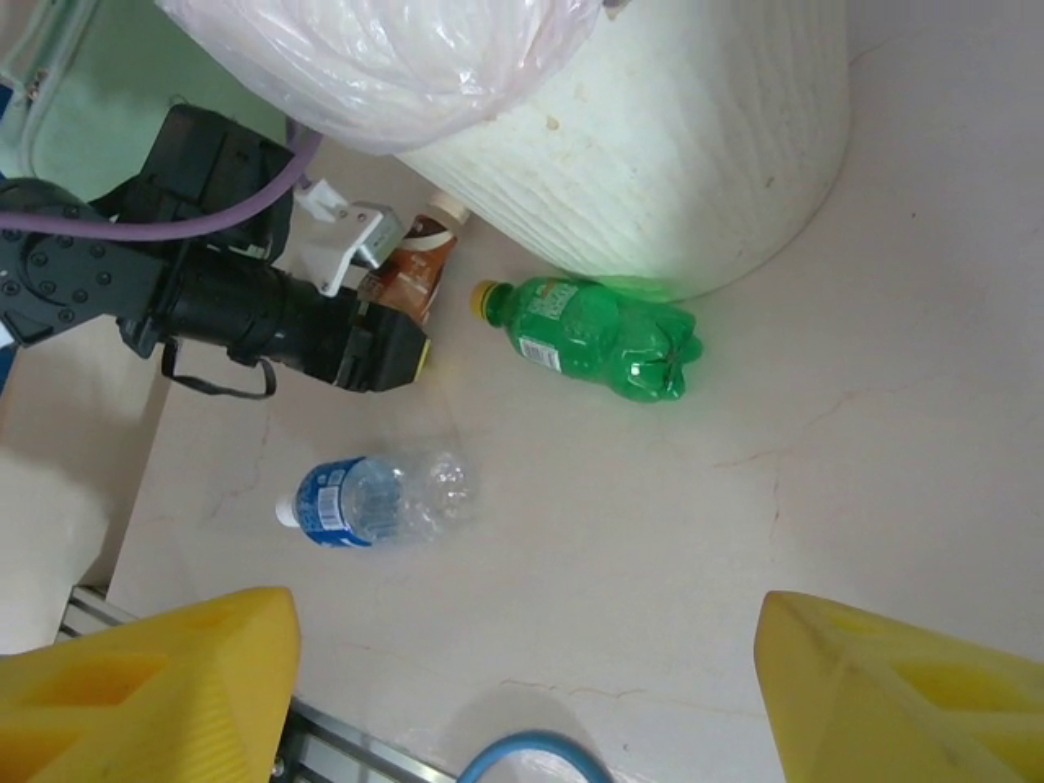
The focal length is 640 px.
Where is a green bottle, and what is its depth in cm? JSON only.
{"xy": [589, 333], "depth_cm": 37.2}
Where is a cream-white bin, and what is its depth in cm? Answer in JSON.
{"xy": [676, 155], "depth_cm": 27.2}
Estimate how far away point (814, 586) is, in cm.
32.6
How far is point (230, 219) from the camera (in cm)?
33.9
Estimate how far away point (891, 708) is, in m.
0.062
